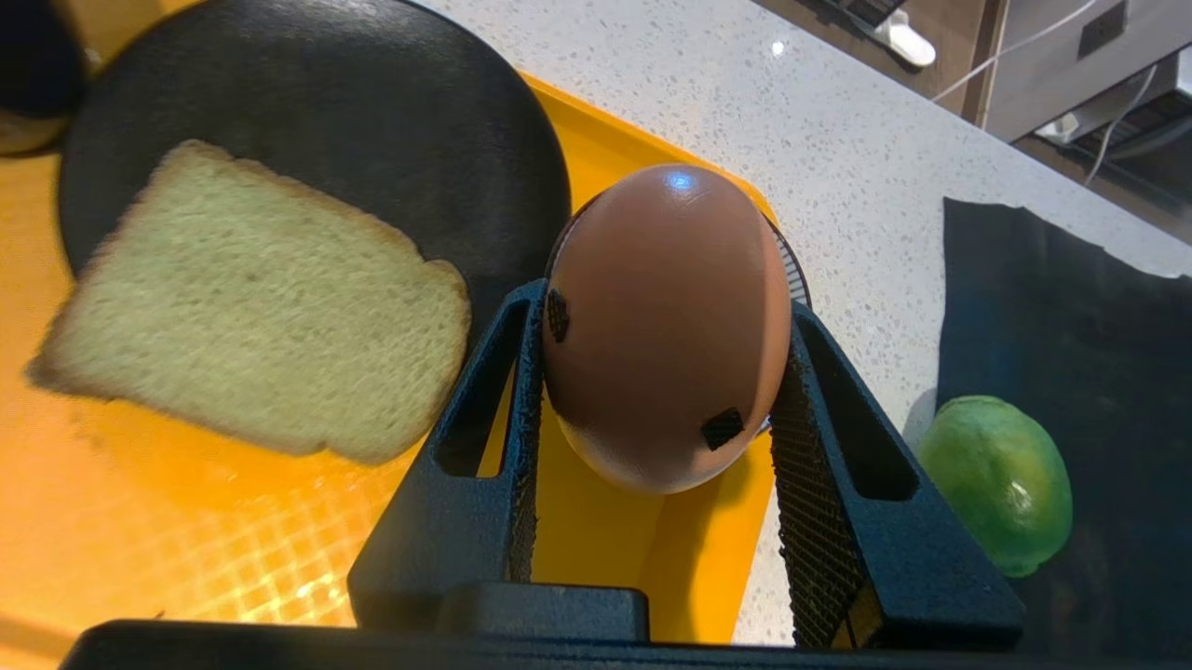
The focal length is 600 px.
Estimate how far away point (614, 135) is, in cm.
30.3
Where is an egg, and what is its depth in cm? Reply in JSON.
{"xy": [667, 326], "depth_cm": 8.7}
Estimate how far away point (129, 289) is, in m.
0.218
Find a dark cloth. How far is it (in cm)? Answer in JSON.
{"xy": [1098, 372], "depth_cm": 38.3}
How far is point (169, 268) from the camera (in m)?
0.223
